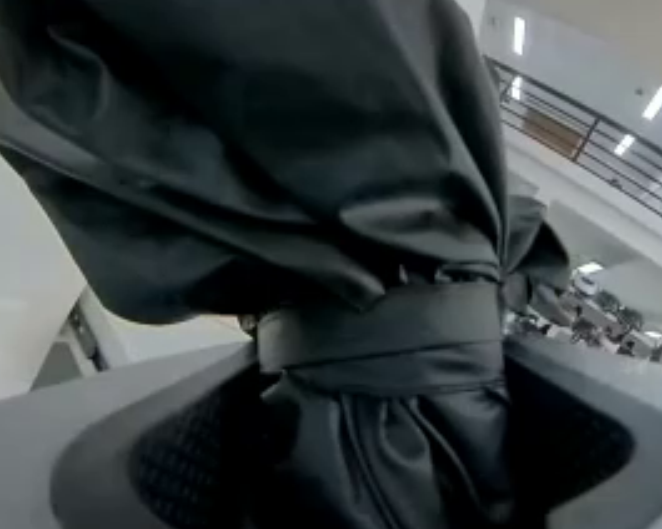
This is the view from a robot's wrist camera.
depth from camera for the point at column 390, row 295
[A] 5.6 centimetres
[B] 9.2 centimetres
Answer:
B
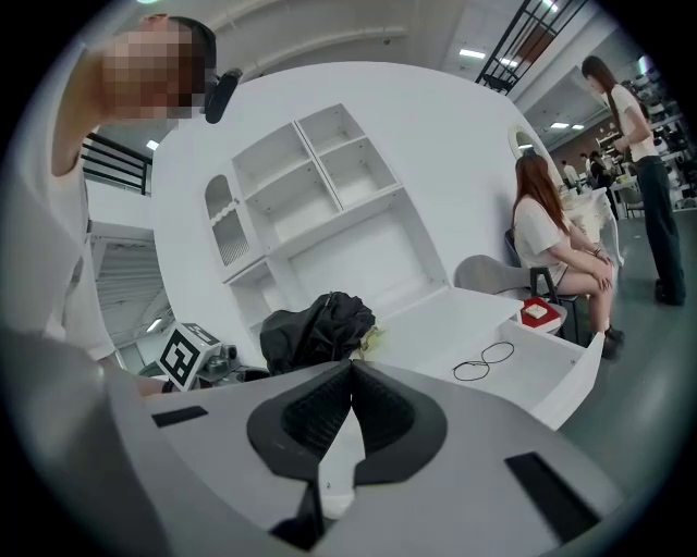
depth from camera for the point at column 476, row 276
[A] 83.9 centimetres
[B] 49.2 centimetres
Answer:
A
